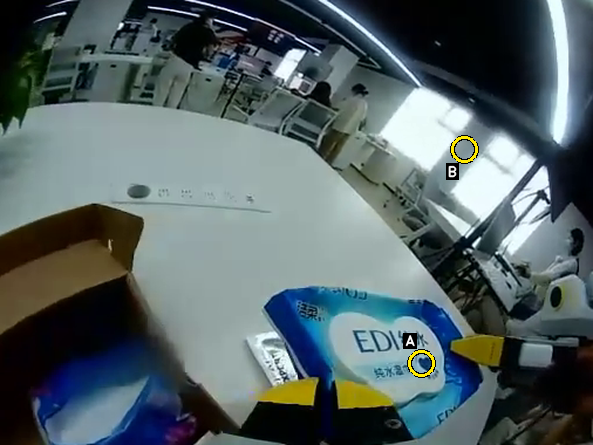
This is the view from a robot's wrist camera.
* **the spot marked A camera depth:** 13.7cm
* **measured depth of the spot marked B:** 332.5cm
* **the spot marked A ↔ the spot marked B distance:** 439.2cm
